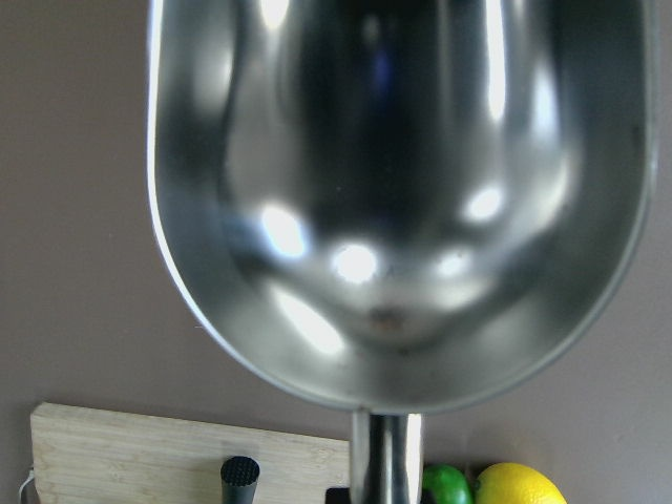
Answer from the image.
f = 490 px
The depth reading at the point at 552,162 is 119 mm.
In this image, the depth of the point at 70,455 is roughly 416 mm.
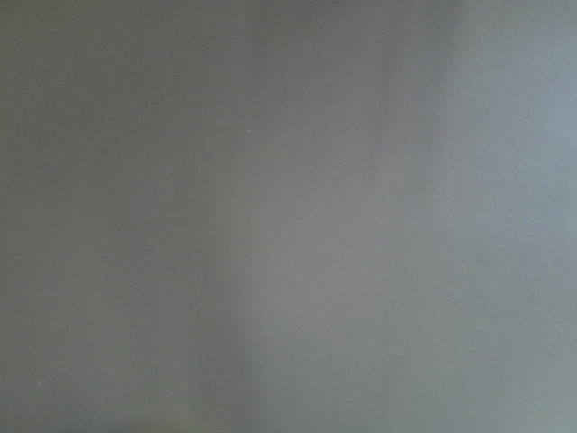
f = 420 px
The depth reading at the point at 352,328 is 326 mm.
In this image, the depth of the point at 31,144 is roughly 290 mm.
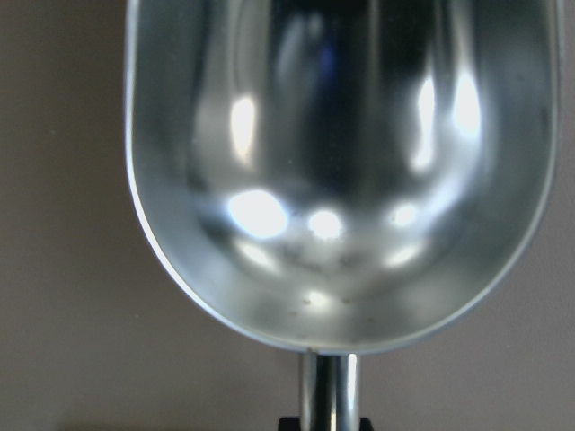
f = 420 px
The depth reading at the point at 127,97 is 115 mm.
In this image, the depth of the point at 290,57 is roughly 109 mm.
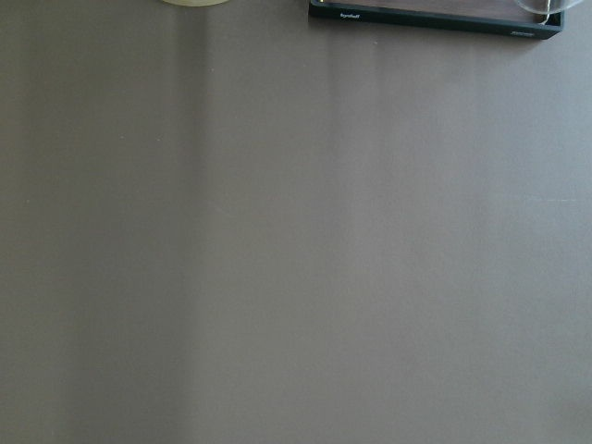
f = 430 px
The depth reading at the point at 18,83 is 334 mm.
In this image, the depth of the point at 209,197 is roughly 342 mm.
